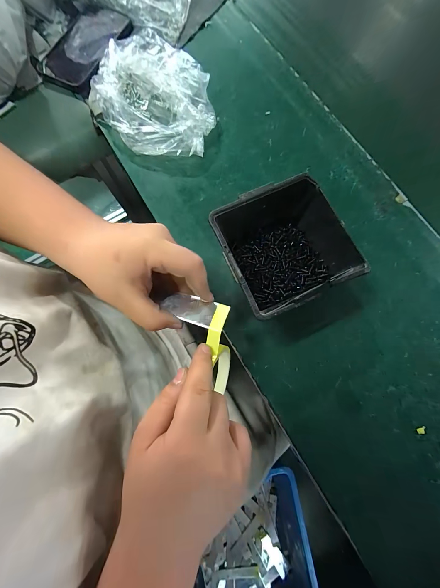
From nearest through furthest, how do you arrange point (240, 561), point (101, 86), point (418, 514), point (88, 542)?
point (88, 542) < point (418, 514) < point (101, 86) < point (240, 561)

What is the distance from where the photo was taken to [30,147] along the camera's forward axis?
1.074 feet

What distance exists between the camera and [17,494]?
0.141m

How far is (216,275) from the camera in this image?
11.42 inches

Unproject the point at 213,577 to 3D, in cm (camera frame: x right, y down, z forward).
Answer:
(-2.2, 91.7, 79.8)

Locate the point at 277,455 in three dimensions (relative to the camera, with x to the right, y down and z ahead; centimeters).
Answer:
(9.8, 27.3, 41.8)

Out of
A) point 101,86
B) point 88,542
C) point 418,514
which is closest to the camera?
point 88,542

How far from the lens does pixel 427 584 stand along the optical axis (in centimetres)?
21.8

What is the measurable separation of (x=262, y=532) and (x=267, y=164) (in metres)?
1.090

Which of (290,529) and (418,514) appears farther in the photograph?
(290,529)

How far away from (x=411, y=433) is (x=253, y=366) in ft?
0.569

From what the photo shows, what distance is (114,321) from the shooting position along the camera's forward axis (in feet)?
0.961

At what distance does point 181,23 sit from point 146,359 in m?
0.498

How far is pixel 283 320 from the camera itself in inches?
10.89

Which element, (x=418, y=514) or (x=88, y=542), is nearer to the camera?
(x=88, y=542)

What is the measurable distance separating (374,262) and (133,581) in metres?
0.365

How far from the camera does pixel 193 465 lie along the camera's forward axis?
0.153 m

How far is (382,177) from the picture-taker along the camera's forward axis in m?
0.320

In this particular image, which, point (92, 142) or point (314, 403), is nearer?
point (314, 403)

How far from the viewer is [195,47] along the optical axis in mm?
389

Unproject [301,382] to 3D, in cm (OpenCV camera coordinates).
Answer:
(8.8, 9.5, 26.4)

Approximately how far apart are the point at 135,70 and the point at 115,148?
0.106m

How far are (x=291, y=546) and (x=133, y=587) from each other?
3.038ft
